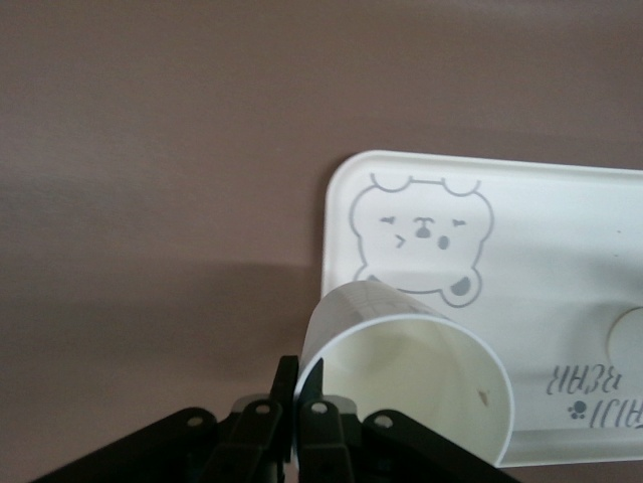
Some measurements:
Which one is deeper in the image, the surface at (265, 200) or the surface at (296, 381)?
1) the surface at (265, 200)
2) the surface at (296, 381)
1
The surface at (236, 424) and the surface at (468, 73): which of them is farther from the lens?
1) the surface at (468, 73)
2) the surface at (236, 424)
1
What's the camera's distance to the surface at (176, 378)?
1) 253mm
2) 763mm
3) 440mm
1
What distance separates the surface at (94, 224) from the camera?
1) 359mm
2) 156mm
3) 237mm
3
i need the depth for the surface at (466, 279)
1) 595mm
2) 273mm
2
